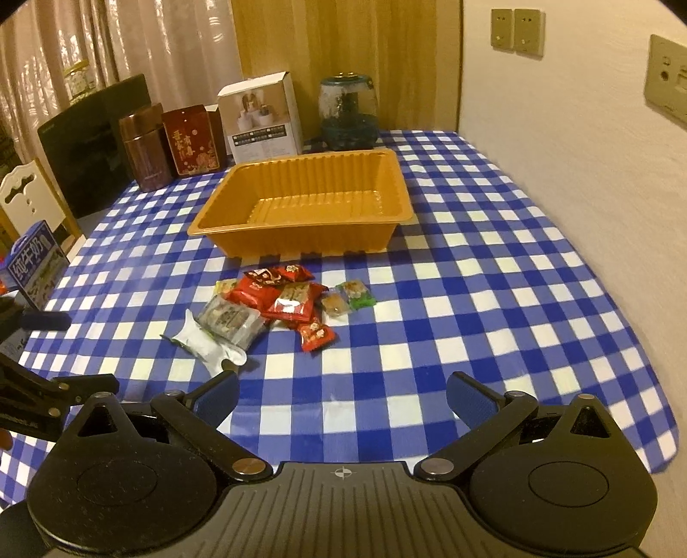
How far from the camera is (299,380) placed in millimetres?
281

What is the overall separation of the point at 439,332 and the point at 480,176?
377mm

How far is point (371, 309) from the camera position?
0.333 m

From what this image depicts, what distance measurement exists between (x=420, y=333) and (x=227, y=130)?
0.526 m

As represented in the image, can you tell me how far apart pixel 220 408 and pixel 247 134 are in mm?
589

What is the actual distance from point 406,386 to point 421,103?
0.674 meters

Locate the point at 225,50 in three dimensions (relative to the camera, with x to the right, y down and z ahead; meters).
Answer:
(-0.537, -1.137, 1.075)

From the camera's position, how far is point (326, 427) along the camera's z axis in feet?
0.815

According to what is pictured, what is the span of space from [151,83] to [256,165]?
134.3 cm

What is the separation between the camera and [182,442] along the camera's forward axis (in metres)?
0.065

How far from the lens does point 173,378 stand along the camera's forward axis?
0.291m

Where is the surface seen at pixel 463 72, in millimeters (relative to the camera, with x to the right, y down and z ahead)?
(286, -530, 581)

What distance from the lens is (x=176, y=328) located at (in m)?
0.339

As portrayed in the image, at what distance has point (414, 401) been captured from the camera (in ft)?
0.843

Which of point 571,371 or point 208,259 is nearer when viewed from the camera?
point 571,371

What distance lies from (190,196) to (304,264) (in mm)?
348

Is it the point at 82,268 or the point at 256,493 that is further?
the point at 82,268

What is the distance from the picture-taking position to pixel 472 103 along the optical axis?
591mm

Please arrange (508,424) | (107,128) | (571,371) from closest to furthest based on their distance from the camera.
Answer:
(508,424) → (571,371) → (107,128)

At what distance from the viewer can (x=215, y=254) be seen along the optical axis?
16.89 inches

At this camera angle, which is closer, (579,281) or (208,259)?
(579,281)

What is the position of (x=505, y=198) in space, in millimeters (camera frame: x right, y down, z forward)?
(273, -166, 470)

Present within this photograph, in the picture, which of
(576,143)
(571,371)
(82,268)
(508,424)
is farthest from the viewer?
(82,268)
